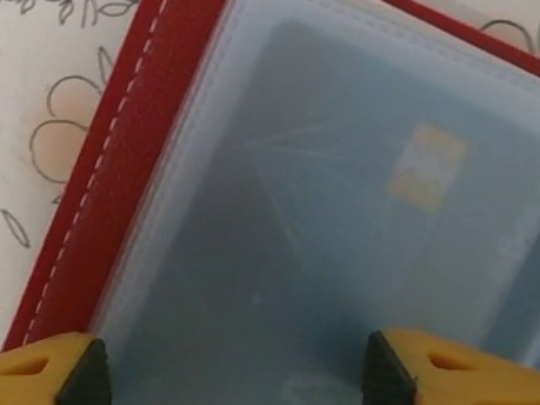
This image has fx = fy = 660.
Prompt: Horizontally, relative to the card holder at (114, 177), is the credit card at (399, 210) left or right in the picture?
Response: right

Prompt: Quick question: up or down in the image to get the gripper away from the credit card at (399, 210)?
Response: down

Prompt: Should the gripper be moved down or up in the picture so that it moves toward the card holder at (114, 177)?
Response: up

